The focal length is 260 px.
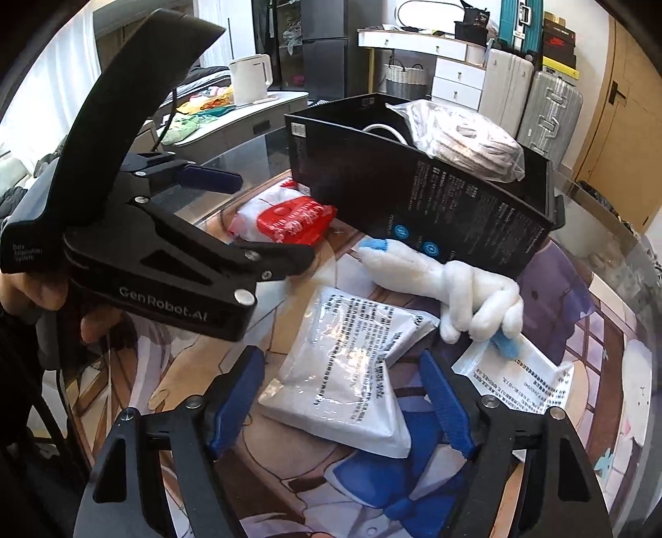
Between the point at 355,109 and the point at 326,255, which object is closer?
the point at 326,255

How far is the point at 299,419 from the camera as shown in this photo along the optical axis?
0.093 meters

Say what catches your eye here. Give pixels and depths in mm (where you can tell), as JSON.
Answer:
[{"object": "white printed pouch", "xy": [347, 376]}, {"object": "white kettle", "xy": [248, 78], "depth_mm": 686}, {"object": "white-and-blue plush toy", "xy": [450, 281], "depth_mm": 101}]

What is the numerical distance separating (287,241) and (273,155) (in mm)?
176

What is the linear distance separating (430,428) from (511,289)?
73mm

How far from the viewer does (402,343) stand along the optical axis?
10.4 cm

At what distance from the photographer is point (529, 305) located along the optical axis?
5.31 inches

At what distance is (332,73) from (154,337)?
230.9 cm

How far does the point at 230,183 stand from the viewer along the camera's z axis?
17.1 centimetres

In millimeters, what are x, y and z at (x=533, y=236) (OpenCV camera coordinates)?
(75, -19, 79)

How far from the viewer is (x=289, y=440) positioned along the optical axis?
96 millimetres

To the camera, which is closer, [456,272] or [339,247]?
[456,272]

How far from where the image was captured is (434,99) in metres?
1.349

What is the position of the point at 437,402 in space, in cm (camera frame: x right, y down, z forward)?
(3.6, 4.5, 8.6)

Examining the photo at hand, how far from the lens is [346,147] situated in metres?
0.114

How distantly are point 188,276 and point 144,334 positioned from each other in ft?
0.282

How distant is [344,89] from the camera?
163.6cm

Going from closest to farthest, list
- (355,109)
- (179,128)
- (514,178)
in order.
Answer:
1. (514,178)
2. (355,109)
3. (179,128)
